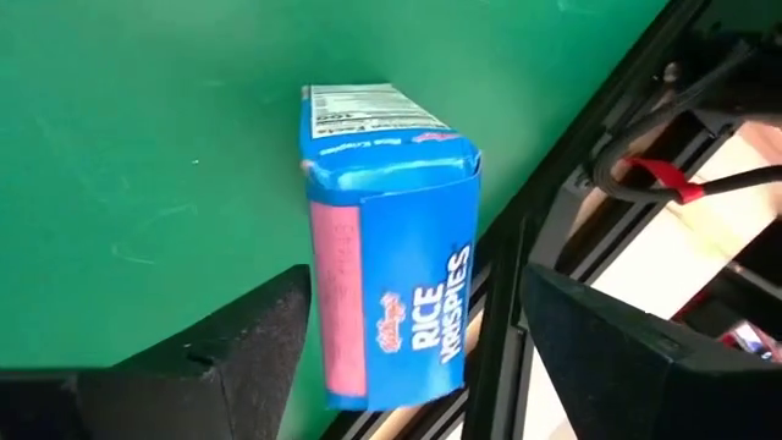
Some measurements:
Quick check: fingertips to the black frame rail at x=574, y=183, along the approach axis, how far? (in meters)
Roughly 0.113m.
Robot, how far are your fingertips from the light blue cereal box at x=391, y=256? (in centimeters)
Roughly 1.7cm.
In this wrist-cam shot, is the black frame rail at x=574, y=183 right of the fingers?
Yes.
